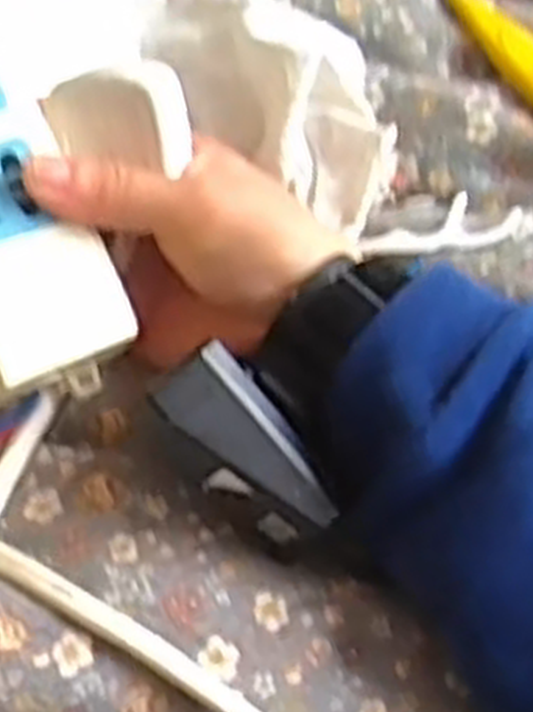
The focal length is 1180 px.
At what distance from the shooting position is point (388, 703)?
0.37 meters

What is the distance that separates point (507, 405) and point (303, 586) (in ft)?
0.29

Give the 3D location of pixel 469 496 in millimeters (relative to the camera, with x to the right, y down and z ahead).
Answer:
(61, 42, 357)

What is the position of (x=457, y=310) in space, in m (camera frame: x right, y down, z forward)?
(0.062, -0.015, 0.382)

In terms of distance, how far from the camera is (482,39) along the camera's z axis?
18.93 inches

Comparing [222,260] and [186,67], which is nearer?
[222,260]

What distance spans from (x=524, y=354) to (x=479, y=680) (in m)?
0.10

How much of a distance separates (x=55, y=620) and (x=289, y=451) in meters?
0.09

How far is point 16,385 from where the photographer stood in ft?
1.25

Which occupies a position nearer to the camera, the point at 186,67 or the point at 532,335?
the point at 532,335

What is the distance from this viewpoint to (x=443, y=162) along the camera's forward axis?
0.46 metres

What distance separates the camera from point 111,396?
0.43 m

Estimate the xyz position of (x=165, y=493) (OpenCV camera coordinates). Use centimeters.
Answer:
(-3.3, 4.5, 40.6)

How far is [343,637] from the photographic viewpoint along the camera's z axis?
379mm

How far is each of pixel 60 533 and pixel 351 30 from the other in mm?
236

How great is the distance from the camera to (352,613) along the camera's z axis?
384mm

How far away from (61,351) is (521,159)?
0.20 metres

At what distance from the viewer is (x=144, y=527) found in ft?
1.29

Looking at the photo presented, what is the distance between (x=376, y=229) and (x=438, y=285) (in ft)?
0.23

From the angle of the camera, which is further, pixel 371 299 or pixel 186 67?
pixel 186 67

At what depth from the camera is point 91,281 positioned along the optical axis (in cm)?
39.7
